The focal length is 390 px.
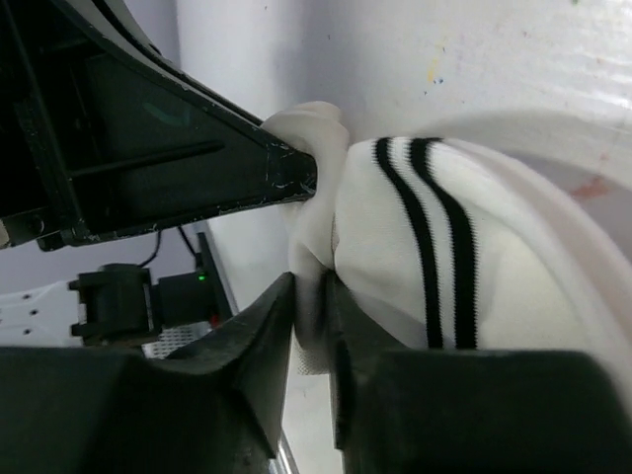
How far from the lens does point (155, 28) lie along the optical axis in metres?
0.558

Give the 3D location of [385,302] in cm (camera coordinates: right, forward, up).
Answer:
(1.9, 11.8, -2.1)

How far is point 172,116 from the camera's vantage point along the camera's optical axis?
129 mm

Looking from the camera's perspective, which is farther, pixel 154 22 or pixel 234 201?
pixel 154 22

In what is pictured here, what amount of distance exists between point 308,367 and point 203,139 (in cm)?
8.9

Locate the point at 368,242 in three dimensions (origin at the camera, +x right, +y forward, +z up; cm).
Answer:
(1.4, 11.9, -0.2)

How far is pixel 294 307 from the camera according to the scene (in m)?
0.135

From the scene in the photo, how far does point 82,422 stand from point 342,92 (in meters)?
0.126

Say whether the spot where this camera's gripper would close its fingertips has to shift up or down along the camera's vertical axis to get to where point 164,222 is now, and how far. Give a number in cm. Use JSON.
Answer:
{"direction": "up", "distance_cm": 2.3}

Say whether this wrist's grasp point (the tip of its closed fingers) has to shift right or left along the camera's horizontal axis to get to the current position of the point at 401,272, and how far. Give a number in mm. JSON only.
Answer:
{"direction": "right", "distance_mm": 27}

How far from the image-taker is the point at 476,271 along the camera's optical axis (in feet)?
0.281

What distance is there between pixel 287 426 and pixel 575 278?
246 millimetres

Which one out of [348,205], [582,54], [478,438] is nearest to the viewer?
[478,438]

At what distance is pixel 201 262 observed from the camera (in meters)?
0.517

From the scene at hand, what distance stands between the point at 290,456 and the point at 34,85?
10.04 inches

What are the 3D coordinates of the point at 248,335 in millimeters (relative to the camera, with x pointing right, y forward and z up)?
(-17, 87, -22)

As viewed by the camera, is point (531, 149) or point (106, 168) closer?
point (531, 149)

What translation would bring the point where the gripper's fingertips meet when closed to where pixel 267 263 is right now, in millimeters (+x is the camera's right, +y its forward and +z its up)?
(-33, 110, 0)

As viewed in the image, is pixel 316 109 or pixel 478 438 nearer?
pixel 478 438

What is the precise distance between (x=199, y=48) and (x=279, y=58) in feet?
0.810

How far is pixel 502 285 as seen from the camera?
8.0 centimetres

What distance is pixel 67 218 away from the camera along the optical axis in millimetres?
128

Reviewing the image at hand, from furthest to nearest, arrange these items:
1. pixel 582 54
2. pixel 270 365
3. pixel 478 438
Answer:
pixel 270 365 > pixel 582 54 > pixel 478 438

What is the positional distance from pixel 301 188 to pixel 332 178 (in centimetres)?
1.2

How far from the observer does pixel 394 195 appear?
0.105 meters

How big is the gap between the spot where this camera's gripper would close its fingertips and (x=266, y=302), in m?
0.040

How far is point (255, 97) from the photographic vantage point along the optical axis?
23.4 centimetres
